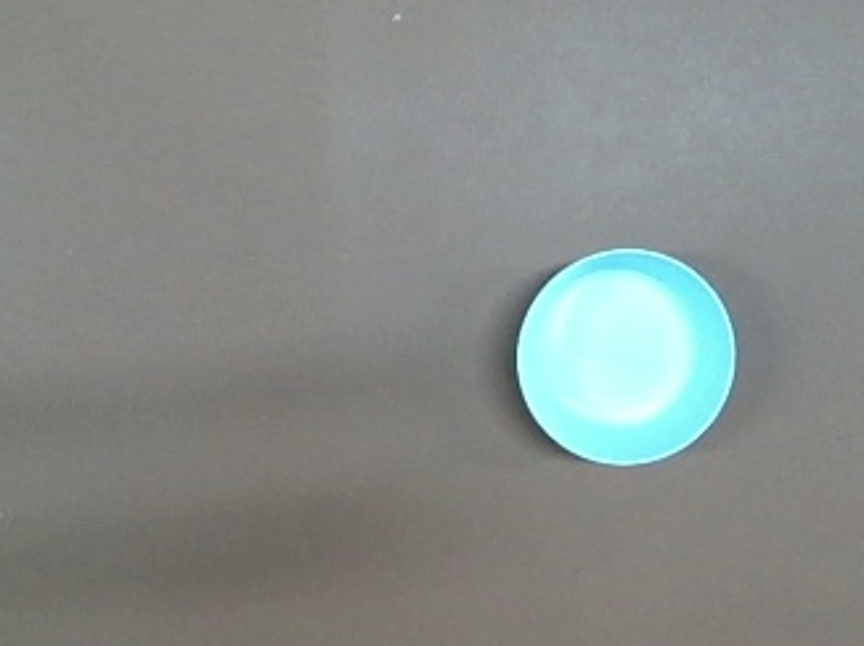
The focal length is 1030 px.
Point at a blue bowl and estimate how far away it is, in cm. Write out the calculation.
Location: (626, 342)
Edge pixels: (518, 357), (735, 357)
Apparent size = 735 − 518 = 217 px
Actual size ≈ 12.3 cm
Distance from the camera = focal length × actual size / apparent size = 1030 × 12.3 / 217 = 58.4 cm
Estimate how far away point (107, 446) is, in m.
0.613
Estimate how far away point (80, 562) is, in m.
0.622
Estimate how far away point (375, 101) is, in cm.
58.8
